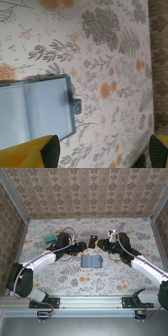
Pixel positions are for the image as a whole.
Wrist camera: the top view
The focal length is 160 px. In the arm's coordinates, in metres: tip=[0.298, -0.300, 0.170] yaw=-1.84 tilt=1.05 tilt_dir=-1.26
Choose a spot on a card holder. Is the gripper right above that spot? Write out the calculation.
Card holder: at (21, 109)
Where the gripper would land: (0, 119)
Offset right in the picture ≈ 0.024 m
Offset up in the picture ≈ 0.010 m
Picture right, in the arm's axes = (cos(yaw), sin(yaw)) = (cos(-1.84), sin(-1.84)) = (-0.266, -0.964)
Picture up, in the arm's axes = (-sin(yaw), cos(yaw)) = (0.964, -0.266)
Move = offset right × picture right + offset up × picture up = 0.024 × (-0.266, -0.964) + 0.010 × (0.964, -0.266) = (0.003, -0.026) m
Goal = tip + move = (0.298, -0.300) + (0.003, -0.026) = (0.301, -0.326) m
Distance to move = √(0.003² + (-0.026)²) = 0.026 m
Lined up (within 0.02 m)? 0.026 ≥ 0.02, so no
